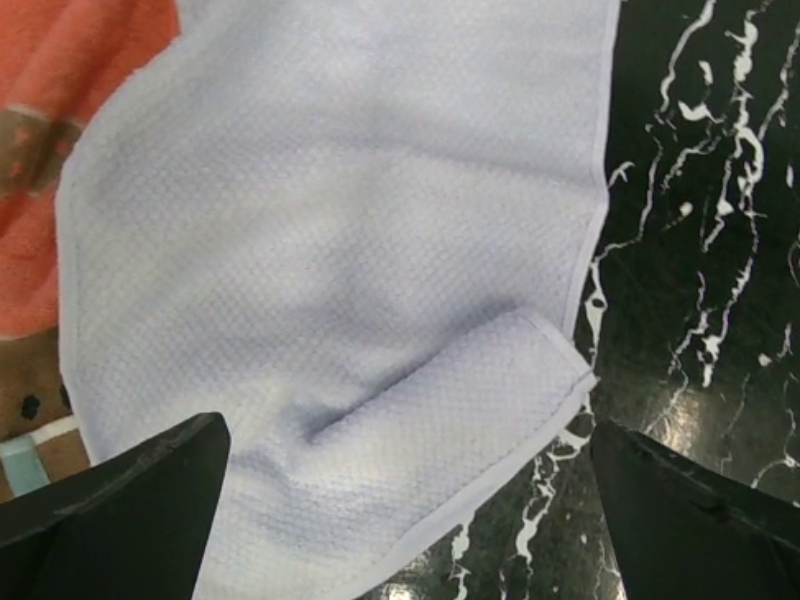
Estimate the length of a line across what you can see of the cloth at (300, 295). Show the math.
True size ≈ 22.9 cm
Edges: (61, 295), (580, 295)
Size in the image = 580 - 61 = 519 px
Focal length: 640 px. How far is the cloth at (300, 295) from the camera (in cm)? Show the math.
Depth = focal length · true size / size in the image = 640 · 22.9 / 519 = 28.2 cm
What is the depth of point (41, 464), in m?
0.279
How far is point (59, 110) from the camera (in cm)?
26.6
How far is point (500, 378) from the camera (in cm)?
29.1
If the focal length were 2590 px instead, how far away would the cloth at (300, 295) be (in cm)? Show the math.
Depth = focal length · true size / size in the image = 2590 · 22.9 / 519 = 114.3 cm
